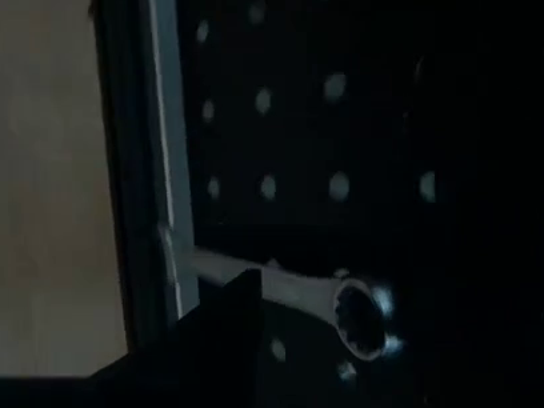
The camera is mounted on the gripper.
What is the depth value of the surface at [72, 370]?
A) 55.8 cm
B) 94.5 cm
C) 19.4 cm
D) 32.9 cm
C
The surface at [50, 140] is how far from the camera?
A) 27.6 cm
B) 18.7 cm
B
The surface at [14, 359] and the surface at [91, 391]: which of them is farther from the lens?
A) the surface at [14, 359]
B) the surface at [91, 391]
A
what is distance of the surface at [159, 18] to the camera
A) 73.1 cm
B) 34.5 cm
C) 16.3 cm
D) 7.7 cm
C
